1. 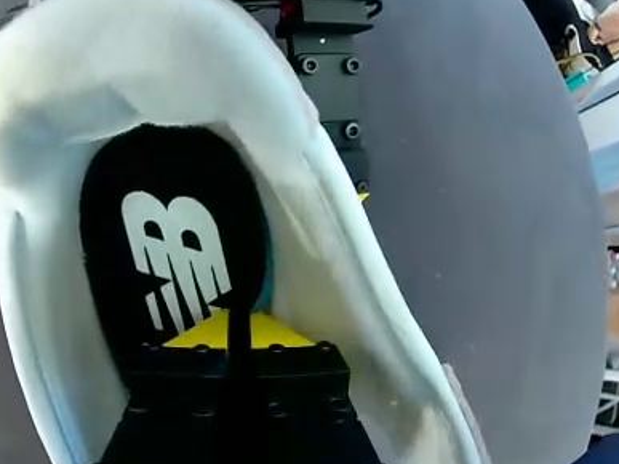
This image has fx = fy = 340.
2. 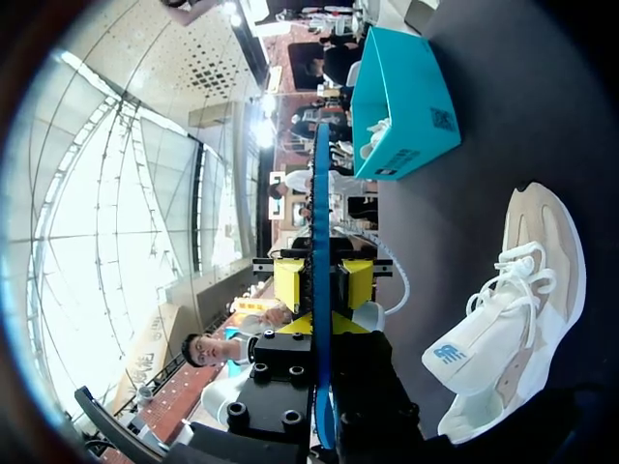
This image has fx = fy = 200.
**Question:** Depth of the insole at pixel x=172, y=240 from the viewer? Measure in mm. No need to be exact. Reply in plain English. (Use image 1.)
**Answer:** The scene depth at the insole at pixel x=172, y=240 is 97 millimeters.

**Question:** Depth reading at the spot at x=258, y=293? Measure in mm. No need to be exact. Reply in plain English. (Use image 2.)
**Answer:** Looking through the camera, the spot at x=258, y=293 is about 5898 millimeters away.

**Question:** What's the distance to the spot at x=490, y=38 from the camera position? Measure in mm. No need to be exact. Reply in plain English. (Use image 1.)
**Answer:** The spot at x=490, y=38 is at a depth of 218 millimeters.

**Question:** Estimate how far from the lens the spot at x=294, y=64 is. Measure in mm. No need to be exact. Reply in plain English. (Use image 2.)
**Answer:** From the lens, the spot at x=294, y=64 is about 3996 millimeters away.

